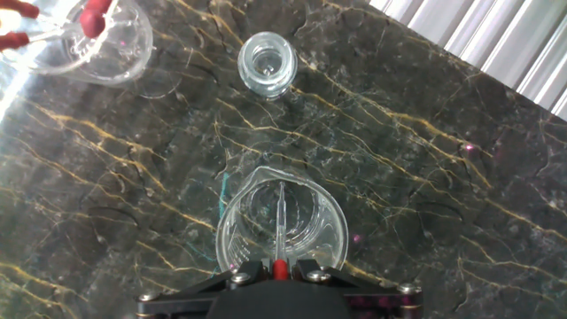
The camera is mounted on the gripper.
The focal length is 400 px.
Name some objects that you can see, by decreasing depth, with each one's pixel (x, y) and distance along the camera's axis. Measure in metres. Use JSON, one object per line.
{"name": "clear glass beaker", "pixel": [315, 227], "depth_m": 0.367}
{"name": "white corrugated panel", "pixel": [521, 43], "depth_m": 0.365}
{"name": "small clear glass bottle", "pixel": [267, 64], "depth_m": 0.348}
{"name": "clear glass beaker", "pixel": [120, 54], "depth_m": 0.346}

